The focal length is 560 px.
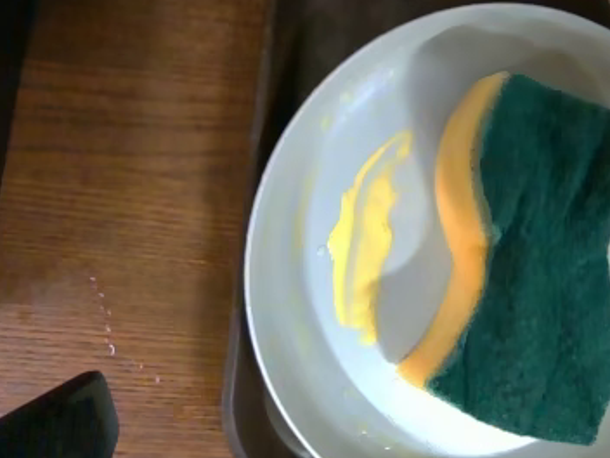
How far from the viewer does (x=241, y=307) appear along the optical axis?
0.202 meters

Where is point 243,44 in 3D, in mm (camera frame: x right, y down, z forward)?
(-21, -66, 204)

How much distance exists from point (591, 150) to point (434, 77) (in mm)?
65

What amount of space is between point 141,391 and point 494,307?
0.125m

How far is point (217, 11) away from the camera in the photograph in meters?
0.203

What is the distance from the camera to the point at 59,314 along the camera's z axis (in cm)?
20.6

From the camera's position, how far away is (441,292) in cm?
20.9

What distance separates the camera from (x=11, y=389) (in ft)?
0.679

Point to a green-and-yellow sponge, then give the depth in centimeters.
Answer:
(545, 250), 17.4 centimeters

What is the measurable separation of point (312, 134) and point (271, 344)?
73 millimetres

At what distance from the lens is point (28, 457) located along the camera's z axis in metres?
0.081

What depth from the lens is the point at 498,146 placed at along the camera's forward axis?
0.561 ft

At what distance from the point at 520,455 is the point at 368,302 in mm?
86

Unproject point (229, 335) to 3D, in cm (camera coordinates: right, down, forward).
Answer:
(-2.6, 3.8, 20.9)

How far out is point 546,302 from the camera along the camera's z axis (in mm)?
175
